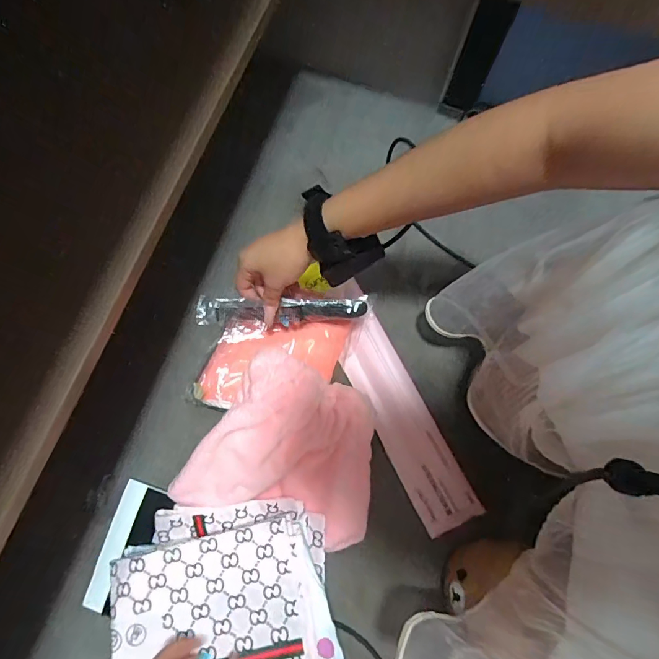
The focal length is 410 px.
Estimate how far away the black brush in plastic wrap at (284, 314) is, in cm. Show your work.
Endpoints: (195, 311), (366, 312)
Physical size ≈ 20.1 cm
Apparent size = √((366 - 195)² + (312 - 311)²) = 171 px
Distance = focal length × physical size / apparent size = 410 × 20.1 / 171 = 48.2 cm
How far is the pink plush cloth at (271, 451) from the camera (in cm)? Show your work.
Endpoints: (172, 480), (363, 539)
Physical size ≈ 21.4 cm
Apparent size = √((363 - 172)² + (539 - 480)²) = 200 px
Distance = focal length × physical size / apparent size = 410 × 21.4 / 200 = 43.9 cm
